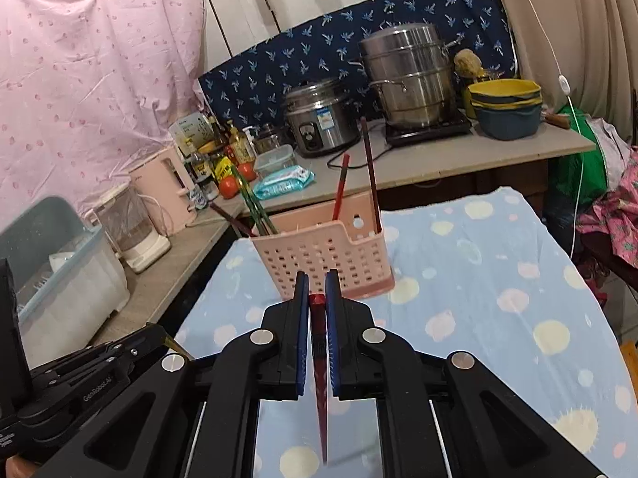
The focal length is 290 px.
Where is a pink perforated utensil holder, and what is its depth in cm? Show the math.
Location: (314, 244)
Opposite edges: (267, 269), (384, 240)
Apparent size = √((384 − 267)² + (269 − 240)²) = 121 px
Actual size ≈ 17.8 cm
Depth = focal length × actual size ÷ apparent size = 290 × 17.8 ÷ 121 = 42.7 cm
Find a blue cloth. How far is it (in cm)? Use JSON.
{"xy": [245, 90], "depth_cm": 126.0}
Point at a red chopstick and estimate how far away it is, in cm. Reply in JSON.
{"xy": [340, 192], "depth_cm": 41.1}
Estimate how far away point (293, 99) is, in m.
0.968
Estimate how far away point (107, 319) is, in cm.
49.9
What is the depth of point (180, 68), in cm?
108.7
